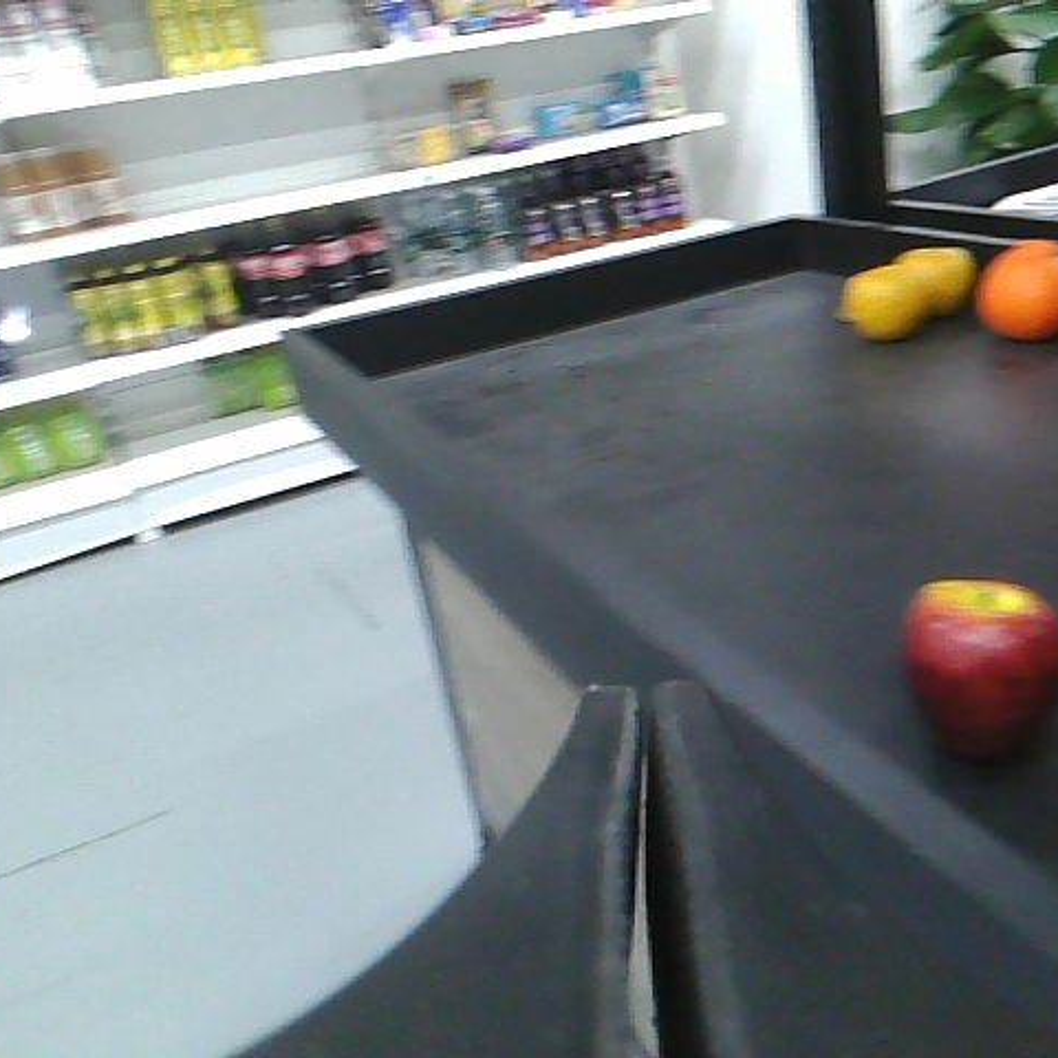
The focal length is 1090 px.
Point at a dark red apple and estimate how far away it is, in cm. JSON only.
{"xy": [986, 649], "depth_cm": 50.2}
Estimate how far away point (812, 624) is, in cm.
66.5
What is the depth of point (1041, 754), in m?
0.529
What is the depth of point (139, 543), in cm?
269.0
